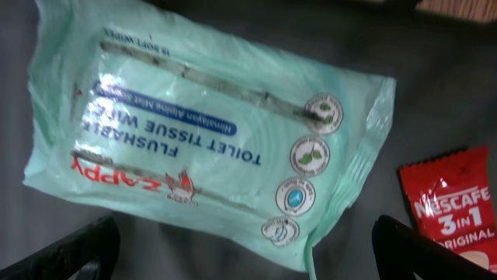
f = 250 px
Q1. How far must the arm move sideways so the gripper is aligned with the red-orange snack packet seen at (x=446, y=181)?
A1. 8.5 cm right.

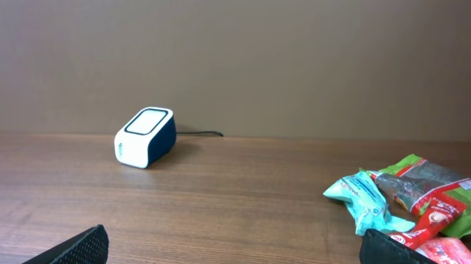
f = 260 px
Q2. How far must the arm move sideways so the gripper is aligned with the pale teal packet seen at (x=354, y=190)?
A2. 16.4 cm right.

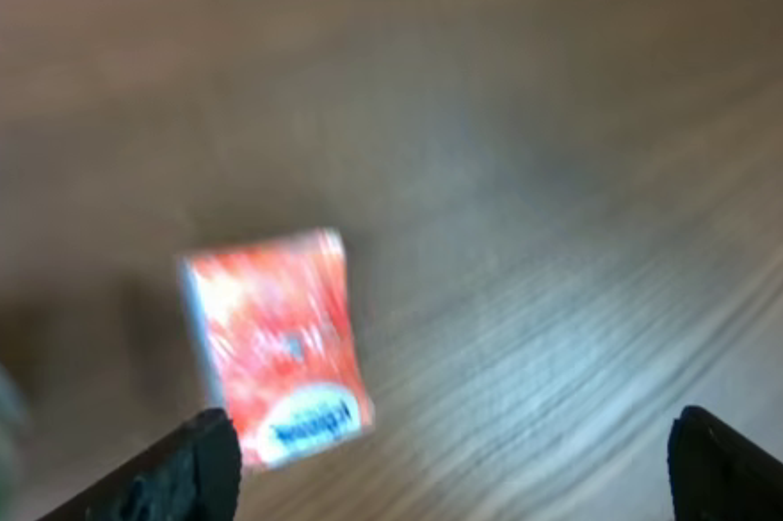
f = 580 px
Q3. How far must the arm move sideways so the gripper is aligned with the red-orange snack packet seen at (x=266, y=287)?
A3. 6.6 cm left.

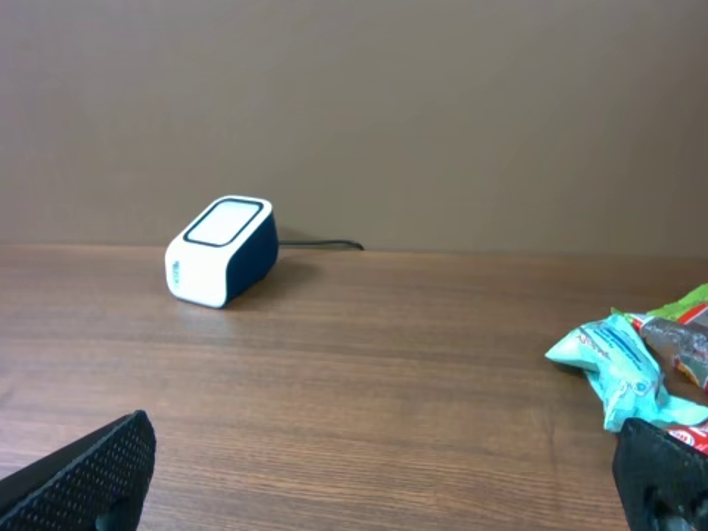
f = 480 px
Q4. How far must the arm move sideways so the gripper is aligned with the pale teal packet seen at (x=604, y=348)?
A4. 16.4 cm right.

